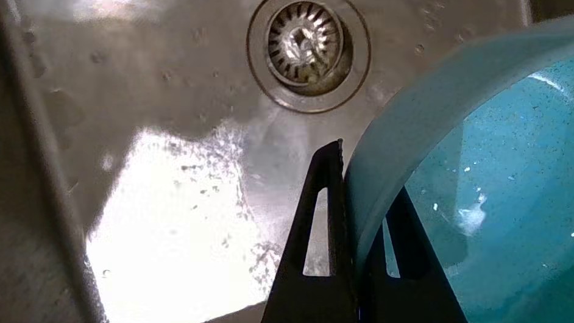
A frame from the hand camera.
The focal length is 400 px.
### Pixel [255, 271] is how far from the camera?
0.366 m.

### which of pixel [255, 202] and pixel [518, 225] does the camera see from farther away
Pixel [255, 202].

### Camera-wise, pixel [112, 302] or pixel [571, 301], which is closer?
Pixel [571, 301].

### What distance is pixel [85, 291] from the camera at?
0.331 m.

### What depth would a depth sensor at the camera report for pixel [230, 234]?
0.359 m.

